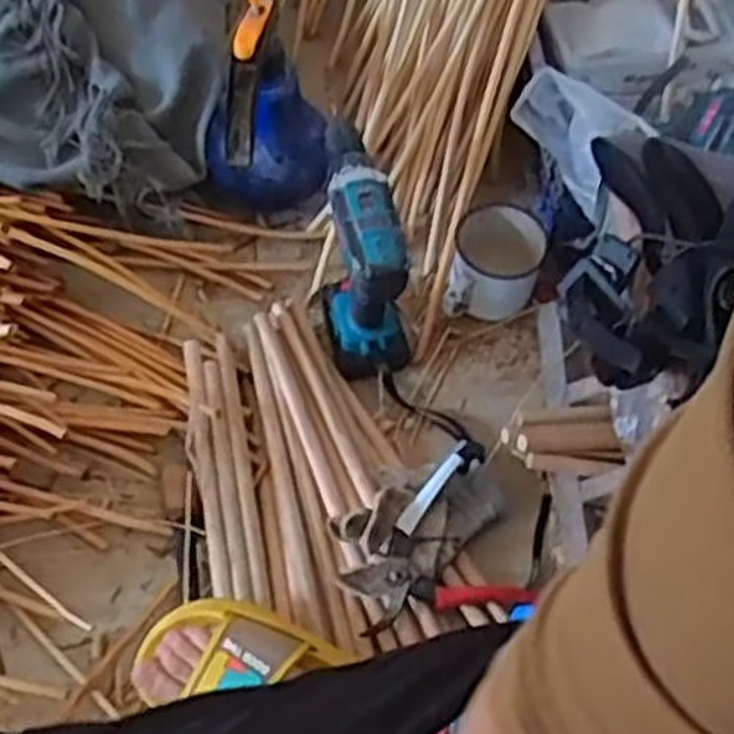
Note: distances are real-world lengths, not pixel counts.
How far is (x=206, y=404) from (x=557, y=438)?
0.32 metres

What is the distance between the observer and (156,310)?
96.7 cm

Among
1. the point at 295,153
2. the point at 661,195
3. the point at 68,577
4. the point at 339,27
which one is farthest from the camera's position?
the point at 339,27

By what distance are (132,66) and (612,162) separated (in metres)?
0.53

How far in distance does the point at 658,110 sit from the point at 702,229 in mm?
380

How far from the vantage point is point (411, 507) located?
85.6 cm

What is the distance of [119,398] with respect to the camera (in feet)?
2.98

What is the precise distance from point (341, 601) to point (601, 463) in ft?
0.86

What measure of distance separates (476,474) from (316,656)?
223 millimetres

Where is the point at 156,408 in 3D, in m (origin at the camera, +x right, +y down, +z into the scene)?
(-0.200, 0.038, 0.913)

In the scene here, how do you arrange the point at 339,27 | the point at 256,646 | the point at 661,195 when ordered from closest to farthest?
the point at 661,195 → the point at 256,646 → the point at 339,27

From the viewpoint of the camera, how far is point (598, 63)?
98.7 cm

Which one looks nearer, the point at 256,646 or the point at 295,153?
the point at 256,646

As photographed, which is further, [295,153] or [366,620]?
[295,153]

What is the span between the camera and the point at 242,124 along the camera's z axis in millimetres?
889

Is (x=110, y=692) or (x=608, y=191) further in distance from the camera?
(x=110, y=692)

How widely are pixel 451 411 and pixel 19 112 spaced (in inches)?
21.17

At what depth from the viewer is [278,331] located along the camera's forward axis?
93.9 cm

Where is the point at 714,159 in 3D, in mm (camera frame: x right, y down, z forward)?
(274, -164, 739)

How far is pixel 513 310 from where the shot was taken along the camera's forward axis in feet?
3.20

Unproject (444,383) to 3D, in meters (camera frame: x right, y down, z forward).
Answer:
(0.077, 0.015, 0.964)

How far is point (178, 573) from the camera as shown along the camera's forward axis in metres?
0.85

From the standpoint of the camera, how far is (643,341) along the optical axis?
2.043 ft
